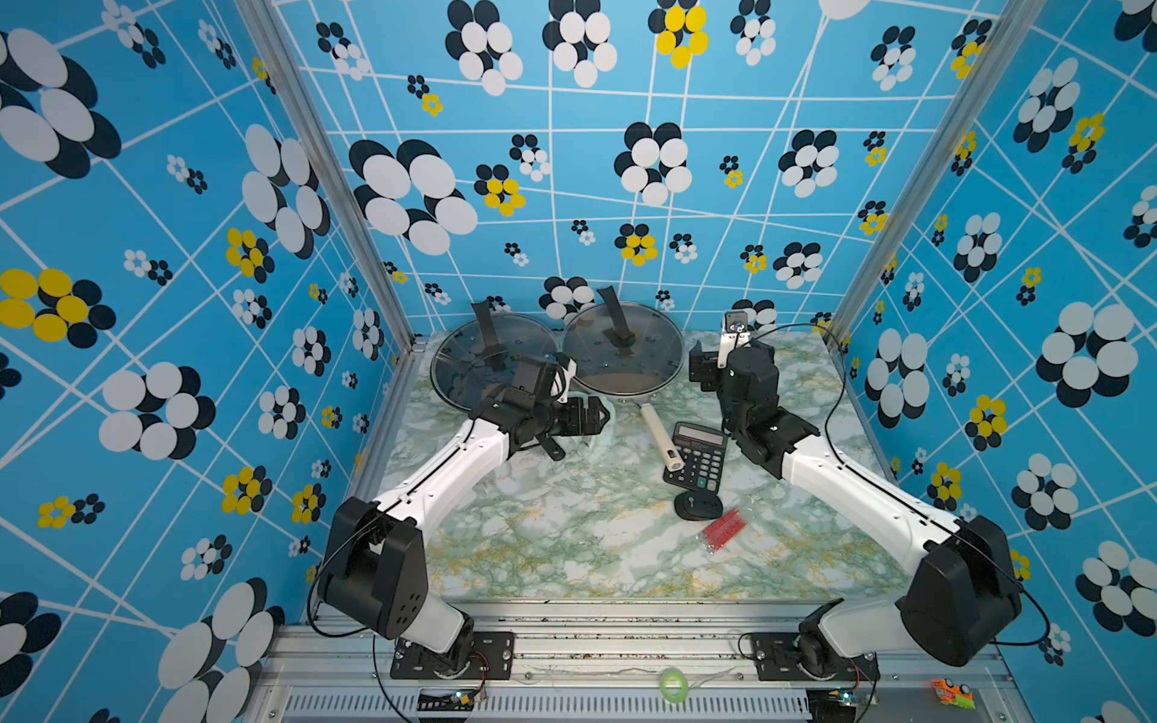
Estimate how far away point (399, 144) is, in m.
0.868
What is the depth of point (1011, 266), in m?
0.731
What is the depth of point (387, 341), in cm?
118.1
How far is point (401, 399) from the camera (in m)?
1.125
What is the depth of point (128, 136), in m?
0.524
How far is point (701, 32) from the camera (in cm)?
74.3
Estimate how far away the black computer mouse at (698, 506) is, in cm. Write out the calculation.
Real size ≈ 10.4 cm
Opposite edges: (673, 506), (723, 506)
Size in the image = 723 - 673 = 50 px
Focal length ≈ 440 px
Depth = focal length * real size / size in the image = 440 * 10.4 / 50 = 91.5 cm
